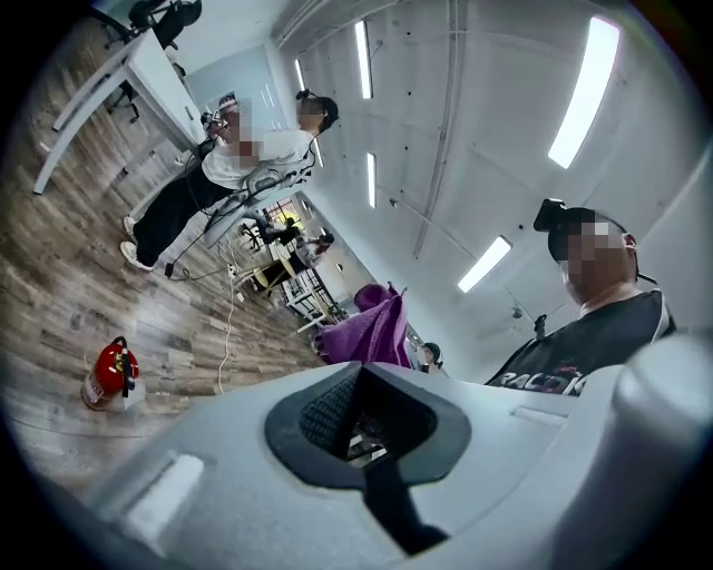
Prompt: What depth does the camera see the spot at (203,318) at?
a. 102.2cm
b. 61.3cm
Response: a. 102.2cm

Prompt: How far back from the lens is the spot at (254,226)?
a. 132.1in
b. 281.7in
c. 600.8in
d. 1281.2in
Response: a. 132.1in

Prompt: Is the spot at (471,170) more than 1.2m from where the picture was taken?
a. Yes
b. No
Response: a. Yes

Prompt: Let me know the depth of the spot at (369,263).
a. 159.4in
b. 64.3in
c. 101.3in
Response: a. 159.4in

